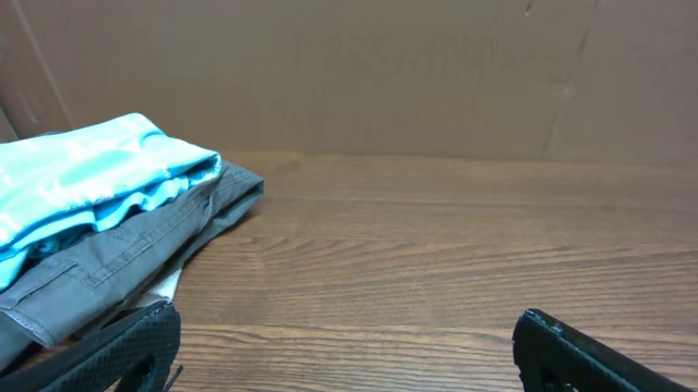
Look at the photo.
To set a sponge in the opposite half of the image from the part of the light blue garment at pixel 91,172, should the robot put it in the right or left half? right
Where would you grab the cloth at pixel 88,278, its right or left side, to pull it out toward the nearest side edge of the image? left
